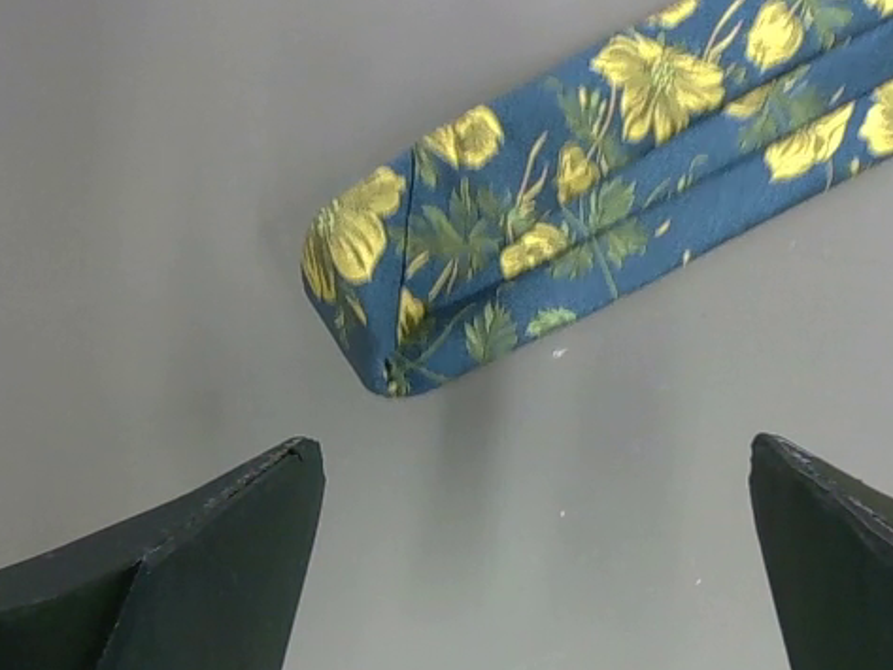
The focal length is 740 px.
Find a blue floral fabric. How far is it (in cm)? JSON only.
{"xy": [793, 74], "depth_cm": 24.3}
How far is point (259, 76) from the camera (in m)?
0.220
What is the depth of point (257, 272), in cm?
22.2
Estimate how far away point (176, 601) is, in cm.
9.0
